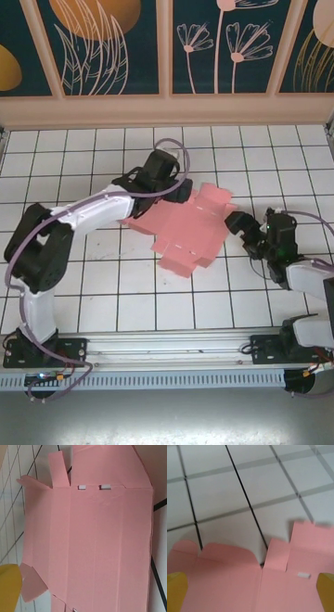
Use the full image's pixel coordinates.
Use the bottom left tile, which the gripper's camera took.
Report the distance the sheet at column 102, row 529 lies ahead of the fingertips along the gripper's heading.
3.6 in

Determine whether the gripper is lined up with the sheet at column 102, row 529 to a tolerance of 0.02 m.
nope

